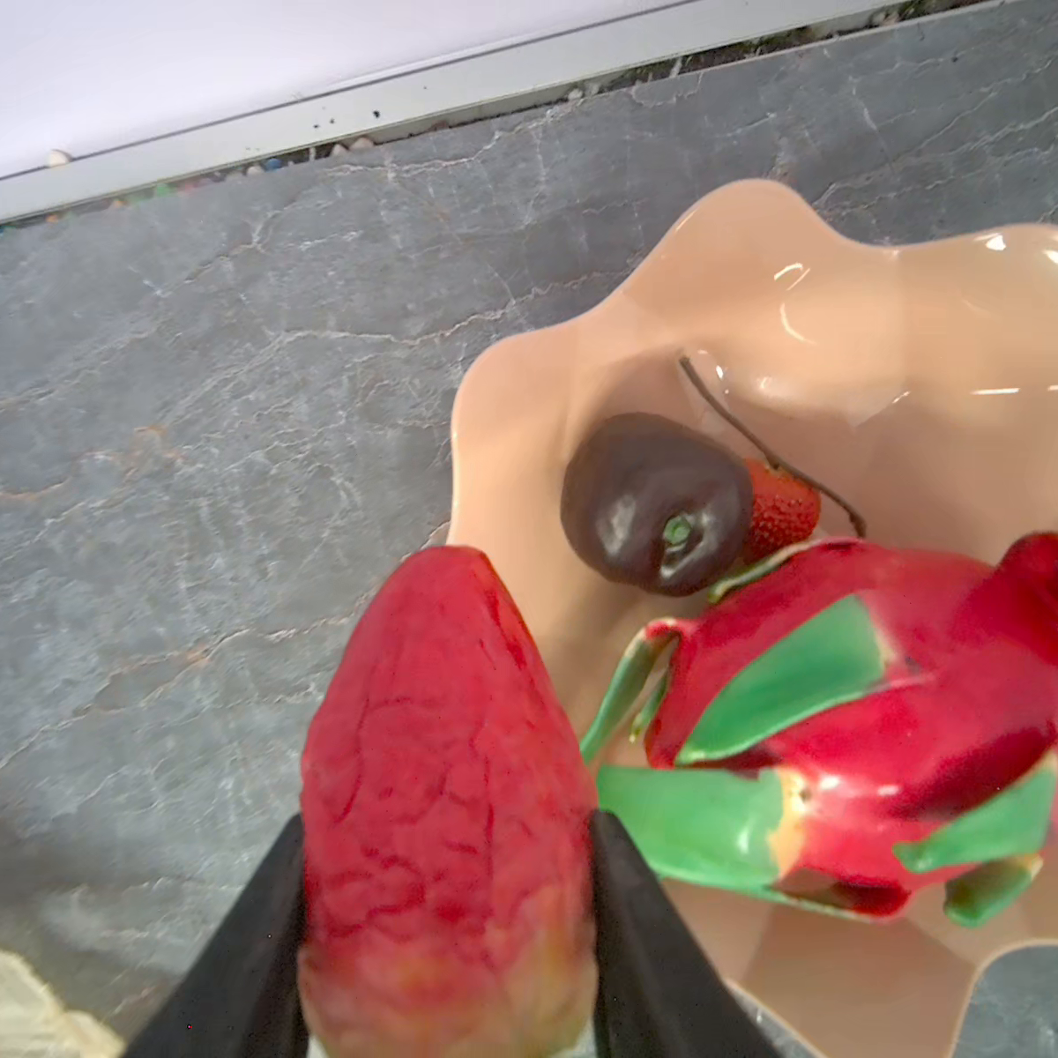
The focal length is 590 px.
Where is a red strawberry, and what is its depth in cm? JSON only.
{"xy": [443, 779], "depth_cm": 7.8}
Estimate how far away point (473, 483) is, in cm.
20.5
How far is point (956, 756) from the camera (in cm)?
14.4
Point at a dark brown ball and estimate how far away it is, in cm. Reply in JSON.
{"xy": [647, 502], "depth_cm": 18.6}
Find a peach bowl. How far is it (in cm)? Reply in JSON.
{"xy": [968, 302], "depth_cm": 18.7}
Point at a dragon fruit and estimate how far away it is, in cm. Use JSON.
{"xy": [875, 696], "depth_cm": 14.9}
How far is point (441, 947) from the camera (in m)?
0.07
